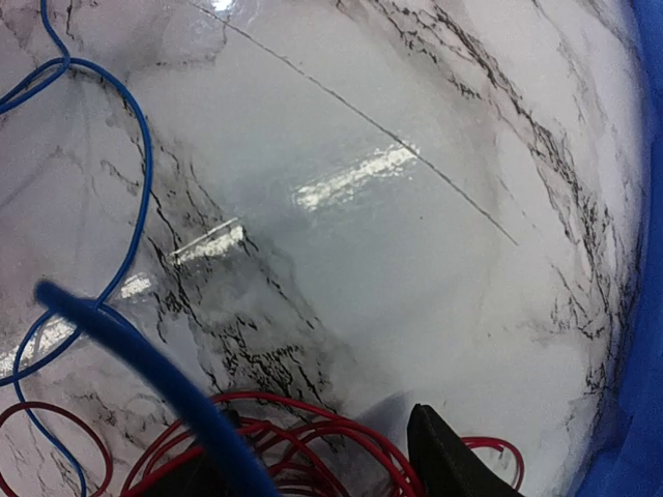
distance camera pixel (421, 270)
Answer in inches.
About 4.0 inches

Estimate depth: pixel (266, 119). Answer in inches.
About 3.7 inches

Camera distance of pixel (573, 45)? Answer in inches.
About 4.2 inches

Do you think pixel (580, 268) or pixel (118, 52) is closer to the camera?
Pixel (118, 52)

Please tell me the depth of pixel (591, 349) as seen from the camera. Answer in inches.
About 4.4 inches

